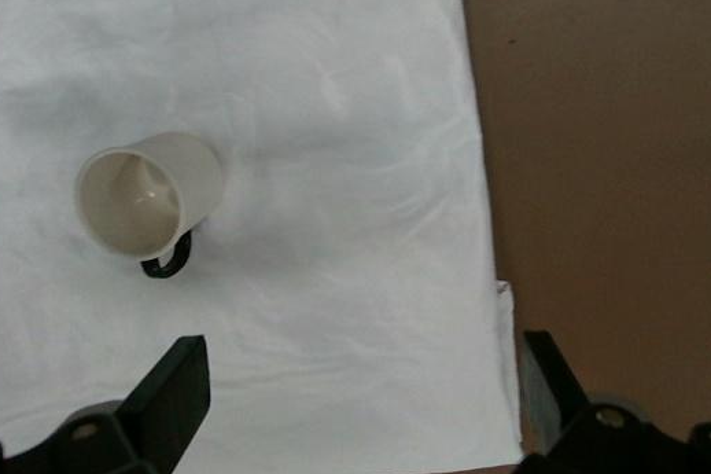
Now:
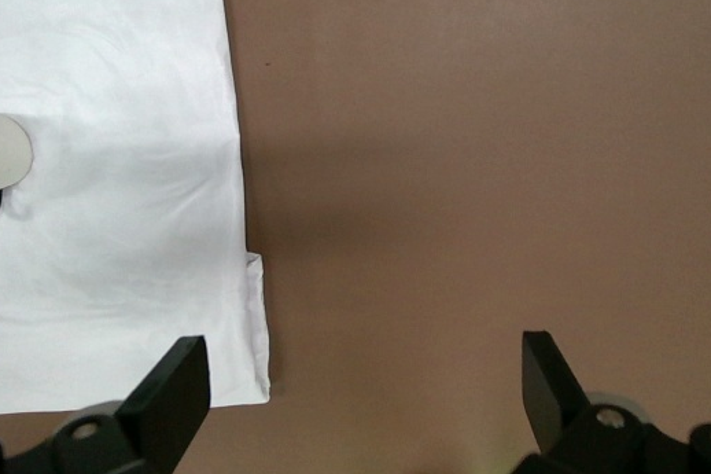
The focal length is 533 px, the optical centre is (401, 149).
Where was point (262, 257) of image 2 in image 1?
[512, 285]
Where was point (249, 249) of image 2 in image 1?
[498, 277]
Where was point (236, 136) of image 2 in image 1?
[478, 136]
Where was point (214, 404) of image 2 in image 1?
[460, 468]
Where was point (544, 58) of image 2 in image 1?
out of view
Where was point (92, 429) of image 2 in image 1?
on the gripper
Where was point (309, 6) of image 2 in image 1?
out of view
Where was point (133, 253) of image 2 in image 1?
[354, 292]
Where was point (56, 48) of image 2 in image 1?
[247, 44]
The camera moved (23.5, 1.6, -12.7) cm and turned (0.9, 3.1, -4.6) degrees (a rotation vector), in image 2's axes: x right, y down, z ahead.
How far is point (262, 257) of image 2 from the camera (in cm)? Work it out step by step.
In image 1: (512, 285)
Lens distortion: small
With the camera's turn undone = (512, 285) rotated by (-0.9, -3.1, 4.6) degrees = (471, 300)
Disparity in x = 471 - 262 = 209 px
Pixels from centre = 471 - 401 = 70 px
Depth = (focal length * move right - pixels from centre * move ahead) / disparity = (533 * 23.5 - 70 * (-12.7)) / 209 = (12525.5 - (-889)) / 209 = 13414.5 / 209 = 64.2 cm
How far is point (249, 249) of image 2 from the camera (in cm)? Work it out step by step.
In image 1: (498, 277)
Lens distortion: small
With the camera's turn undone = (498, 277) rotated by (-0.9, -3.1, 4.6) degrees = (458, 291)
Disparity in x = 458 - 249 = 209 px
Pixels from centre = 458 - 401 = 57 px
Depth = (focal length * move right - pixels from centre * move ahead) / disparity = (533 * 23.5 - 57 * (-12.7)) / 209 = (12525.5 - (-723.9)) / 209 = 13249.4 / 209 = 63.4 cm
